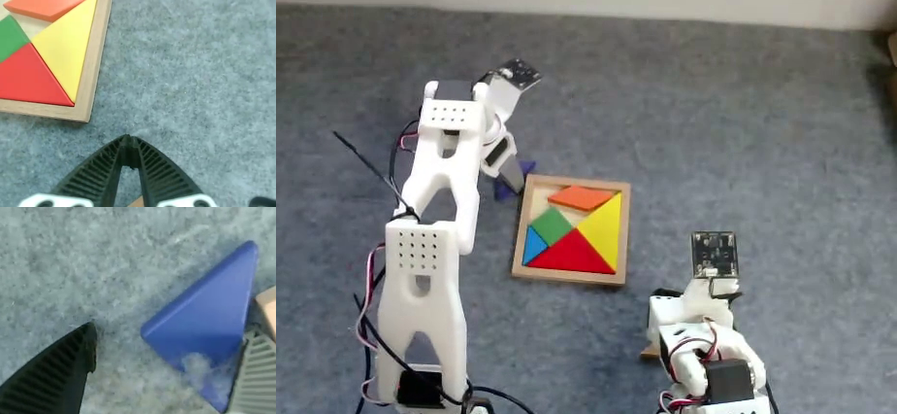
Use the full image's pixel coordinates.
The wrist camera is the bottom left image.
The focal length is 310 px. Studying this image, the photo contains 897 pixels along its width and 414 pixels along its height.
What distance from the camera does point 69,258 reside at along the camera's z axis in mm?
102

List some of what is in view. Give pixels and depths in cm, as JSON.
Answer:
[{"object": "dark blue triangle", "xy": [206, 315], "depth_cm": 10.5}]

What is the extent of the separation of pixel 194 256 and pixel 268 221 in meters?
0.02

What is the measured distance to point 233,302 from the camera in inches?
4.03

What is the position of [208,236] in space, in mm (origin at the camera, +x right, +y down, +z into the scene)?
(22, -23, 98)

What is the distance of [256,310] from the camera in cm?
11.0

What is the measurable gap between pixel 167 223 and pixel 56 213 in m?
0.04

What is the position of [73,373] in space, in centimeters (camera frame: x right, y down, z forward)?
(-2.1, 2.0, 10.1)

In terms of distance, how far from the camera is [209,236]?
98 mm

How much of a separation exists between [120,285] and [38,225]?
0.03 m

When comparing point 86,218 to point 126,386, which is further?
point 126,386

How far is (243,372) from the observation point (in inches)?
3.78

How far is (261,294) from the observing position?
0.345ft

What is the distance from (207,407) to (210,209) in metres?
0.07

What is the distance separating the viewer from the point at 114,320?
0.366 feet

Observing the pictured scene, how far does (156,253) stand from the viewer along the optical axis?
10.1cm

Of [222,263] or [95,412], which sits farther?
[95,412]
